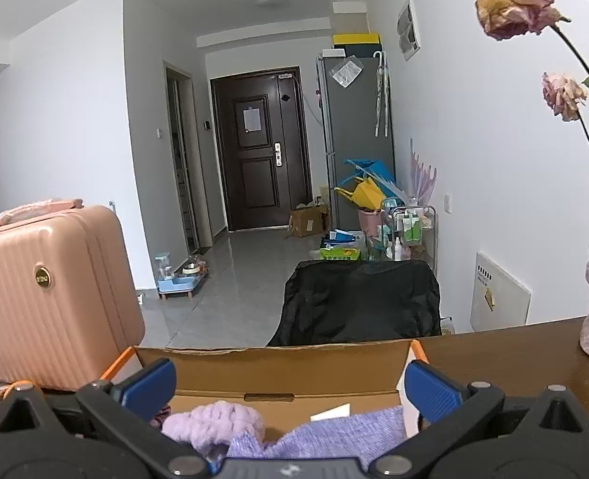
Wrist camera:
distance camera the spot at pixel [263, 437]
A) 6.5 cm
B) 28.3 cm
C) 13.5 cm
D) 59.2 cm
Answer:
B
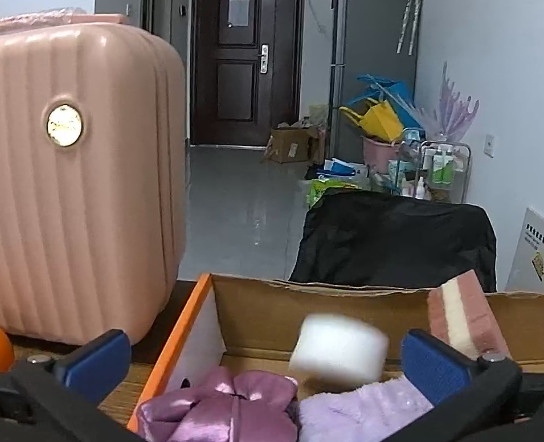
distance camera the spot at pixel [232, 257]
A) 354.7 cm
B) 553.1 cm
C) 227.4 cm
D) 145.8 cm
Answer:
C
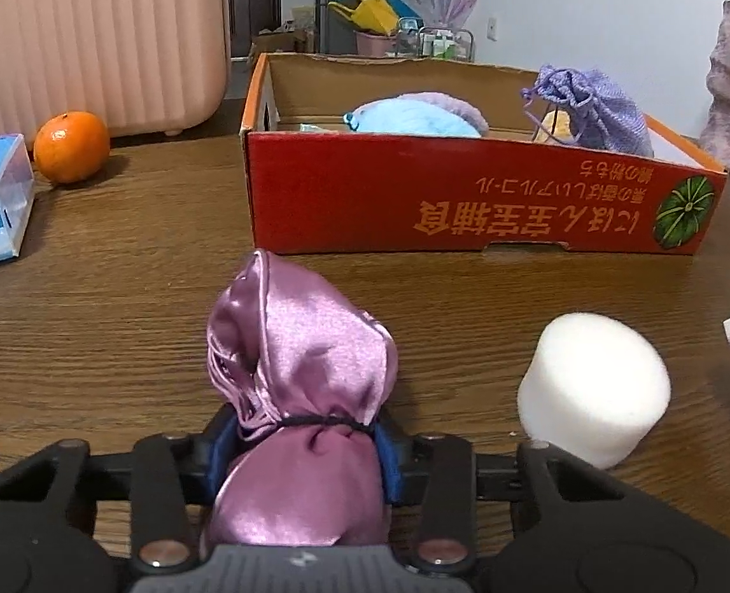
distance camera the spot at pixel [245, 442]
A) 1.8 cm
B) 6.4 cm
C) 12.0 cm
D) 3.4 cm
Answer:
C
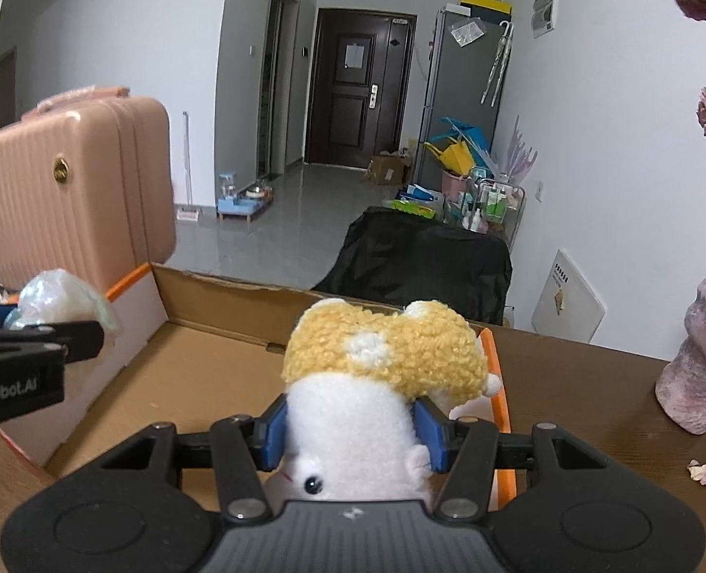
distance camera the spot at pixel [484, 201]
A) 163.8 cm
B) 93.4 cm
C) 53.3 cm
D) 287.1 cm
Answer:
A
